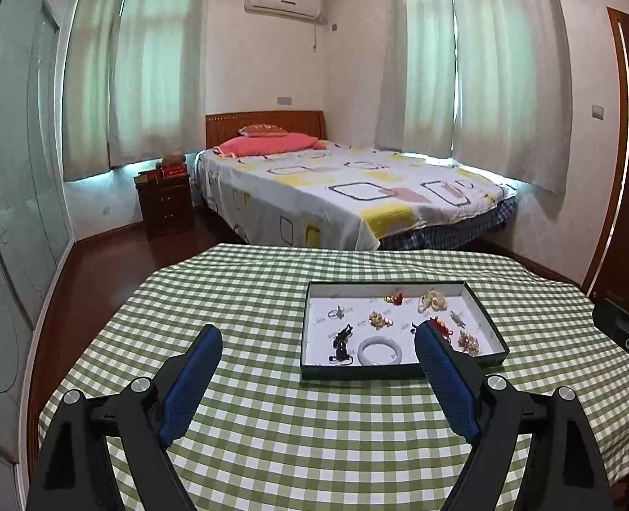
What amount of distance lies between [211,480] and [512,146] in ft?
6.578

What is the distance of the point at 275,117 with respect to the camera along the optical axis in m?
2.569

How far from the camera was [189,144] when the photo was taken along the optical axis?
2.121m

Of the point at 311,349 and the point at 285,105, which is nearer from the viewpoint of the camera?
the point at 311,349

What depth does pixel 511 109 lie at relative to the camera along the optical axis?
1.237 m

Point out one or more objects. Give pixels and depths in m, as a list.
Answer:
- made bed (352, 191): 0.991 m
- pink pillow (266, 145): 2.130 m
- dark nightstand (165, 203): 1.960 m
- shallow dark-rimmed white tray (399, 374): 0.353 m
- green-checked tablecloth (271, 425): 0.296 m

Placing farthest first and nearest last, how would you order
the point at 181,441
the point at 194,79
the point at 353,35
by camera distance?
the point at 353,35 → the point at 194,79 → the point at 181,441

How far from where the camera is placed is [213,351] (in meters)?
0.103

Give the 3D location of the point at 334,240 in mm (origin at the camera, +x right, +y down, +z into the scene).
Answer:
(64, -48, 883)

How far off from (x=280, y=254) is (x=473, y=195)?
1.099m

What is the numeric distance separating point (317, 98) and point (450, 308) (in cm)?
298.5

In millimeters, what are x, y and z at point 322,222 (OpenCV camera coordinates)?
(26, -108, 911)

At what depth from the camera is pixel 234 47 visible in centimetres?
205.4

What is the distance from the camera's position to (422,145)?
190.4 centimetres

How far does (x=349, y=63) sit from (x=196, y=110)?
5.231 ft

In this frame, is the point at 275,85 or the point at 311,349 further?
the point at 275,85

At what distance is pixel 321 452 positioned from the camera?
0.868 feet

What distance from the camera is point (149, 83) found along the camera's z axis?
171.7 cm
